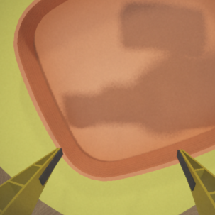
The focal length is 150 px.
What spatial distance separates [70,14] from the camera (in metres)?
0.12

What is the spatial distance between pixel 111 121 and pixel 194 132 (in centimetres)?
8.8

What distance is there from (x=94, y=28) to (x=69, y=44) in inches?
1.13

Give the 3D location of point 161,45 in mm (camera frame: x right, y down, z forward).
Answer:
(46, -55, 116)

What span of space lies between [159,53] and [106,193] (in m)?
0.19

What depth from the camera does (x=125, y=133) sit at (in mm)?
149

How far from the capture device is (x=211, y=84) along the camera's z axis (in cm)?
11.7

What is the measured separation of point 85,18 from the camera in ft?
0.40

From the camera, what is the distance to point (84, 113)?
0.493 feet

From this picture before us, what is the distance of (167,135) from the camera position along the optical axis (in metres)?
0.14

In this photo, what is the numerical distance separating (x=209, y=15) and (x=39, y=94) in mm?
181

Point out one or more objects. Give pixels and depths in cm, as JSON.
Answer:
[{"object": "tray", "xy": [143, 67], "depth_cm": 12.5}]

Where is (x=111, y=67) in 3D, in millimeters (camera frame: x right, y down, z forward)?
(3, -37, 131)

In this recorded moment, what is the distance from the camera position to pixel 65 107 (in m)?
0.15

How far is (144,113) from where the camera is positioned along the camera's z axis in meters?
0.14
